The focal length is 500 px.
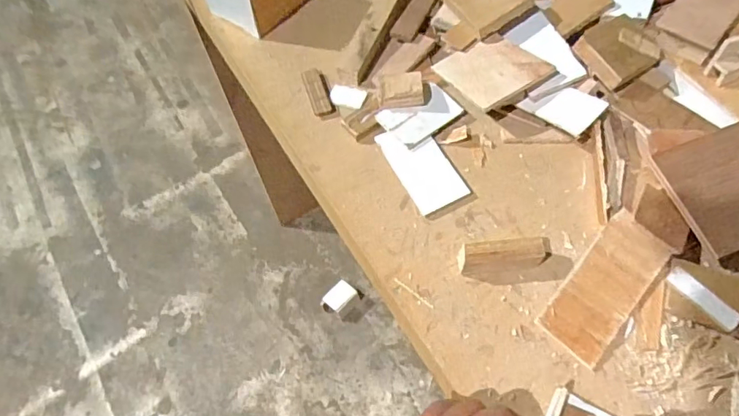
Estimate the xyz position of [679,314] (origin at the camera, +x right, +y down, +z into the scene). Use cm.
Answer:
(24.8, 8.5, 40.5)

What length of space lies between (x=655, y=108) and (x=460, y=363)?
1.027ft

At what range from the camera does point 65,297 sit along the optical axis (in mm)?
1330

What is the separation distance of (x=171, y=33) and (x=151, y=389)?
1.188 metres

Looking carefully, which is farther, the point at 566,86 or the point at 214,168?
the point at 214,168

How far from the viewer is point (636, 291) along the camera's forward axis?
0.408m

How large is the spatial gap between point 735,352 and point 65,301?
1.435 meters

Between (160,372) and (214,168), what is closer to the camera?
(160,372)

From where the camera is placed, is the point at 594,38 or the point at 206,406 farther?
the point at 206,406

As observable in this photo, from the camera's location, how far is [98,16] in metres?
1.812

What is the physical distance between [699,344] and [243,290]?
3.625ft

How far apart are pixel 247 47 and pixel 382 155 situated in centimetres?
21.2

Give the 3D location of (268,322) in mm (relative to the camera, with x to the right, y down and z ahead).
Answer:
(-254, 287, 1270)

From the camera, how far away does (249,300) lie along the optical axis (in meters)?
1.306

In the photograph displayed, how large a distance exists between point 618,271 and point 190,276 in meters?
1.172

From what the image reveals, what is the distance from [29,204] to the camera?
144.5 cm

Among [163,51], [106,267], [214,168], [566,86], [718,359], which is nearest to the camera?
[718,359]

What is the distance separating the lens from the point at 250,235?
139.8cm

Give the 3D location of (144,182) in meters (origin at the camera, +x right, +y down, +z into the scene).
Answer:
(-0.661, -0.074, 1.487)

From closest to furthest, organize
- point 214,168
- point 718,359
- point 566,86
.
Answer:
point 718,359
point 566,86
point 214,168

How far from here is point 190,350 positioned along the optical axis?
1.251 metres

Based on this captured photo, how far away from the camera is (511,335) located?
409mm

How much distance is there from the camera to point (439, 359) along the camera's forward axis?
1.325 ft
